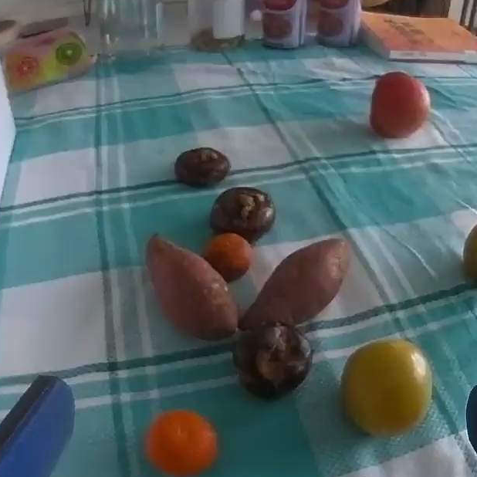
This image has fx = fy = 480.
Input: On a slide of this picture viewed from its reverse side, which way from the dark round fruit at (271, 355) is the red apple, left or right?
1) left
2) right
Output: 1
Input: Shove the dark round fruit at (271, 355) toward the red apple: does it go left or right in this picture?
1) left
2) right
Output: 2
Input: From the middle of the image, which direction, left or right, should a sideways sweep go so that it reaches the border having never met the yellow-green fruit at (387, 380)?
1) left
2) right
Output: 1
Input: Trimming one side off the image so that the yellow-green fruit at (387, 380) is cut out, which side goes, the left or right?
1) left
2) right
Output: 2
